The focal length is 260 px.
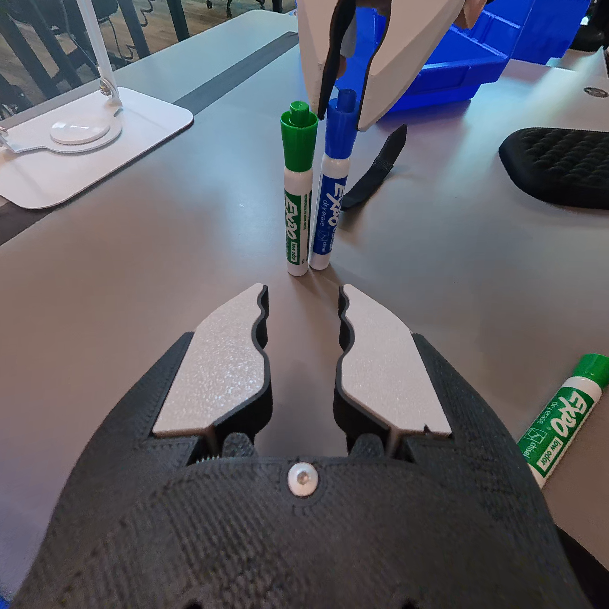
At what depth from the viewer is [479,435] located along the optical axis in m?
0.062

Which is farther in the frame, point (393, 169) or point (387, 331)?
point (393, 169)

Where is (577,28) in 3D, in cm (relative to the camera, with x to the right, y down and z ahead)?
(50.6, -51.2, 47.4)

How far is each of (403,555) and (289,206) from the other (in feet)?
0.522

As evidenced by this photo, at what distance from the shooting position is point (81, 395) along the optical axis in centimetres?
16.6

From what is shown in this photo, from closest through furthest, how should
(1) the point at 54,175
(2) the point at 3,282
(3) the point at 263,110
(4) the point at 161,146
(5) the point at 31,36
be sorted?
(2) the point at 3,282, (1) the point at 54,175, (4) the point at 161,146, (3) the point at 263,110, (5) the point at 31,36

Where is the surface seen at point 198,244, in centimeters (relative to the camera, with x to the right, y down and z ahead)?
(-9.7, -5.5, 23.4)

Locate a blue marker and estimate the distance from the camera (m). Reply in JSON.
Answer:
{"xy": [332, 197], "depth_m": 0.164}

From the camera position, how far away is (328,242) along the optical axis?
0.197 meters

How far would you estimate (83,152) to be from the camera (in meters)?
0.288

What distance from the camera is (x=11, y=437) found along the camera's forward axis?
0.153 metres

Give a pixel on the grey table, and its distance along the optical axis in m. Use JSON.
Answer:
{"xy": [165, 263], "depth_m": 0.221}

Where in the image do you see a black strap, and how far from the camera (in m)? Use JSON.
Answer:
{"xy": [372, 174], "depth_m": 0.285}

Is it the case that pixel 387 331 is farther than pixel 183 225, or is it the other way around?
pixel 183 225

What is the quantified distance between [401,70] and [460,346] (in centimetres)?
17.2

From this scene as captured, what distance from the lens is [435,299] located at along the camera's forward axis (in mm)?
211

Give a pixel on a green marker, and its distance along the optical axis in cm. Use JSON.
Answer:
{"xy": [298, 197], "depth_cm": 15.2}

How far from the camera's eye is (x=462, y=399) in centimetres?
7.0

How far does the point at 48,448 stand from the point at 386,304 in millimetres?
241

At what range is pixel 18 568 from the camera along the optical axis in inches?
4.95

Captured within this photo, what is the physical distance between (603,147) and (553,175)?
0.102 m
